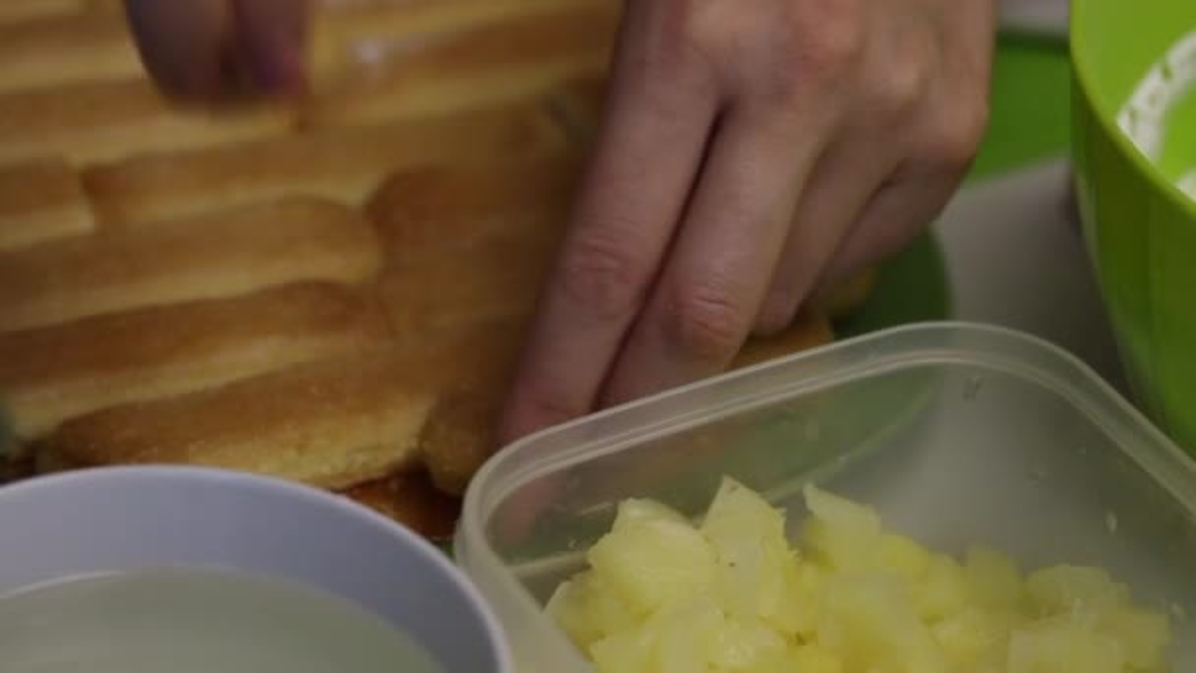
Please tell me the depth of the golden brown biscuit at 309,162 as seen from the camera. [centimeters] Roughly 57.8 cm.
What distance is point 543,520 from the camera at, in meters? Somewhere near 0.475 m.
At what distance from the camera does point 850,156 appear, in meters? 0.509 m.
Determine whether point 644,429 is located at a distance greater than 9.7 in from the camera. yes
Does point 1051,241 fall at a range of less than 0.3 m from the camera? no
